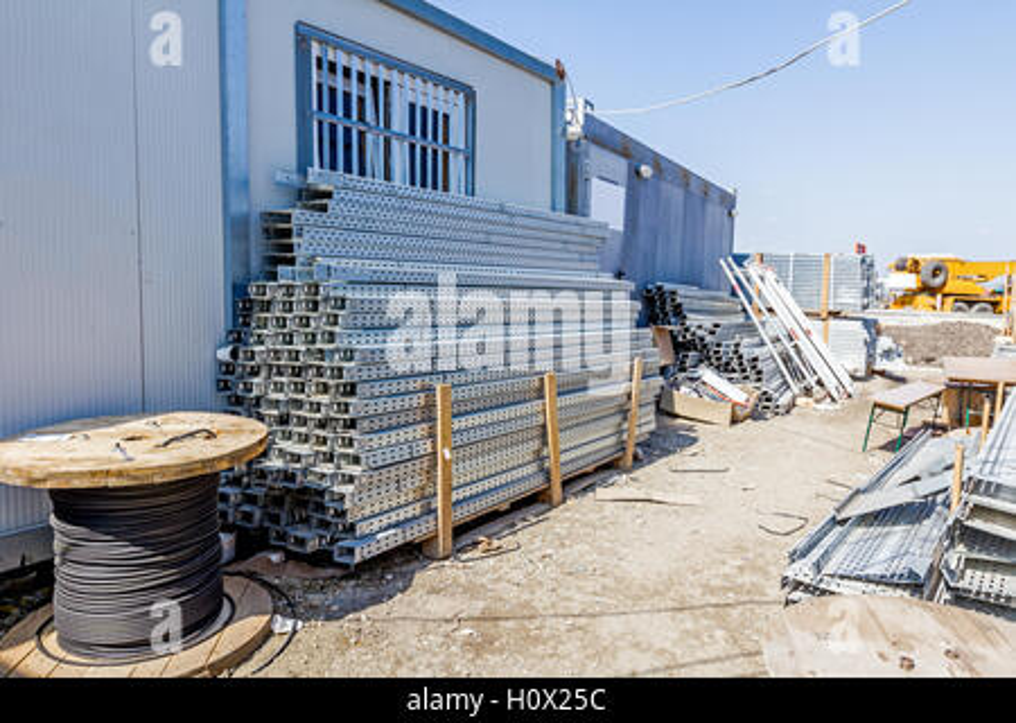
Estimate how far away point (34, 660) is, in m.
3.68
